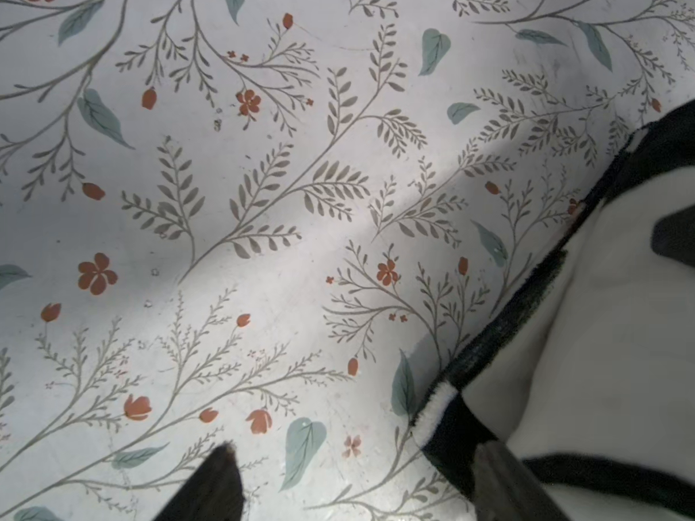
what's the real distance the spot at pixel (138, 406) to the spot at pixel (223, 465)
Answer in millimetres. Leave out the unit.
118
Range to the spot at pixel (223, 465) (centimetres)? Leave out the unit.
8.6
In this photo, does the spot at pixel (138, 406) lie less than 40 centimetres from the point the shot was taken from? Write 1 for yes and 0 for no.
1
